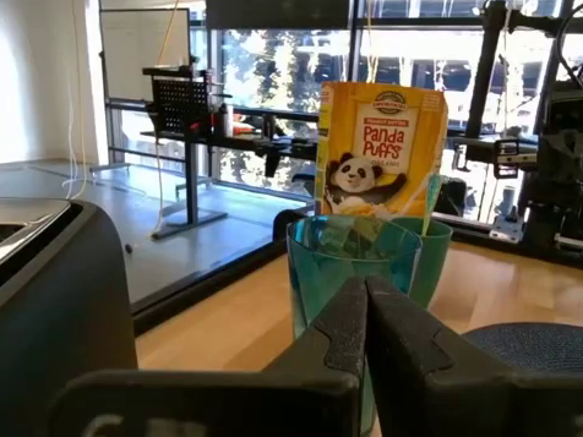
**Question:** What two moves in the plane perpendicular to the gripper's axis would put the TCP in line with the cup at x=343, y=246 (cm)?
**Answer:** right by 0.2, down by 5.0

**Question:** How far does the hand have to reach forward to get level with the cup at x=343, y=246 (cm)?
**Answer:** 14.3

